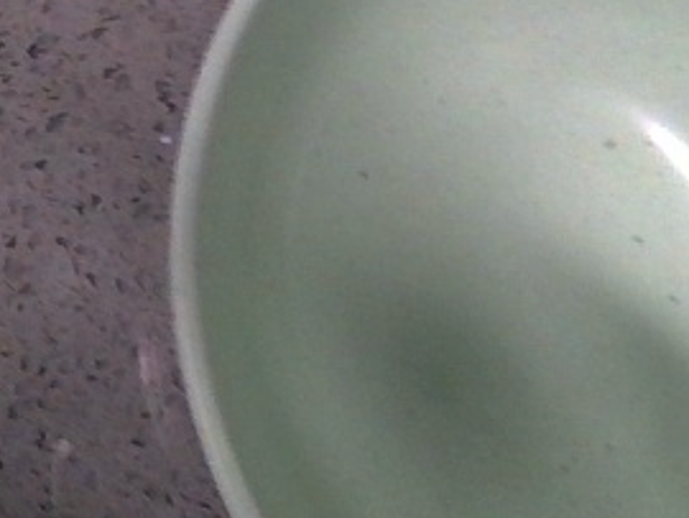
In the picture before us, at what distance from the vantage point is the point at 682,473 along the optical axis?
0.603 ft

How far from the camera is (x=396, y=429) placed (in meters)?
0.17

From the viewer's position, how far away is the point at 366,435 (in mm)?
172

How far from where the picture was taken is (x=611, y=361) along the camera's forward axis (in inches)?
7.29

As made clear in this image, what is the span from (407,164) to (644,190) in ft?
0.14

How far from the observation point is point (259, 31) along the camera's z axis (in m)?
0.12

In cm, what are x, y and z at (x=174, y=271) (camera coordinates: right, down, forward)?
(-1.9, 0.1, 11.2)

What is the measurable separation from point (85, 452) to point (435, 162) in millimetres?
76

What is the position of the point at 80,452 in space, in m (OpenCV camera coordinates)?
(-0.042, 0.030, 0.162)

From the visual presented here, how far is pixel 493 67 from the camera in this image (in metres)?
0.17

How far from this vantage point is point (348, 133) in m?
0.17

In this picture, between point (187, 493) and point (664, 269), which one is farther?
point (664, 269)

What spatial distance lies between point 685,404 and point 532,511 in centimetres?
3.5

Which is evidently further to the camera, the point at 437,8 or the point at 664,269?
the point at 664,269

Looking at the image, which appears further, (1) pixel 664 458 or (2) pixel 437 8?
(1) pixel 664 458

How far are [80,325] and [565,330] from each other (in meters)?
0.08

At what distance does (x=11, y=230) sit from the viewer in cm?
16.5

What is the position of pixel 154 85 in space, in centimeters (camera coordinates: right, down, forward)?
(-3.3, -3.1, 17.5)

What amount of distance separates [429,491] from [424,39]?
0.243ft

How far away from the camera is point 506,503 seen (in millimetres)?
176
